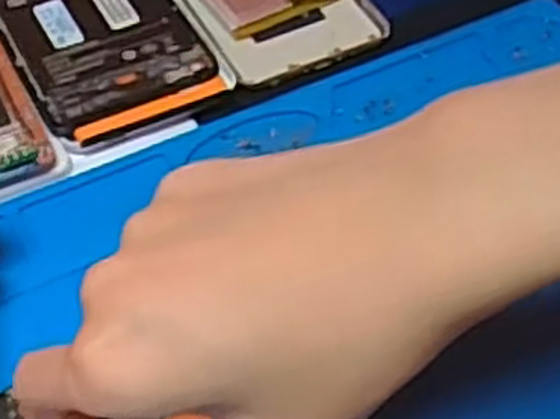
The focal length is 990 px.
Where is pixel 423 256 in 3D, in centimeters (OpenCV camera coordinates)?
(3.0, 1.0, 20.5)

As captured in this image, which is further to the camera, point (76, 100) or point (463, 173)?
point (76, 100)

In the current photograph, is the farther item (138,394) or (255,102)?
(255,102)

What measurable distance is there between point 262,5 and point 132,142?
93 mm

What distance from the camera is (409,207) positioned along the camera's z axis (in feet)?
0.679

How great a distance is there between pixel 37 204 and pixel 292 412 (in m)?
0.174

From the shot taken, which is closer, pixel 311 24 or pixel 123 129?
pixel 123 129

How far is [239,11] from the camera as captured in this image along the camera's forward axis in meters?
0.435

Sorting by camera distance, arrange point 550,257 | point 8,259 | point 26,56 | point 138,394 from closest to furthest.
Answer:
point 550,257 → point 138,394 → point 8,259 → point 26,56

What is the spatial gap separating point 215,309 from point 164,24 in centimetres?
22.2

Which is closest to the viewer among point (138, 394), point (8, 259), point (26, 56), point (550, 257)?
point (550, 257)

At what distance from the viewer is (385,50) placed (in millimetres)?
427

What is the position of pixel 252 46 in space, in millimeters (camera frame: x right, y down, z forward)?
(-12, -71, 430)

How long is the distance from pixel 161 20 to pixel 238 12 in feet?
0.117

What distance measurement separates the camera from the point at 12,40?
411 mm

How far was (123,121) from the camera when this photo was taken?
0.389m

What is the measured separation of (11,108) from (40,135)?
16 millimetres

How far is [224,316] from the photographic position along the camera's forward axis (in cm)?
22.3

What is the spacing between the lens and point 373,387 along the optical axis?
0.224 metres

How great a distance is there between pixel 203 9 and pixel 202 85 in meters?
0.052

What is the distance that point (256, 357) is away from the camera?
224 millimetres

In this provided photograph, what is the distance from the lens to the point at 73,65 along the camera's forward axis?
403mm

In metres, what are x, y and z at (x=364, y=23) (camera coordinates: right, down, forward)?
(0.037, -0.082, 0.437)
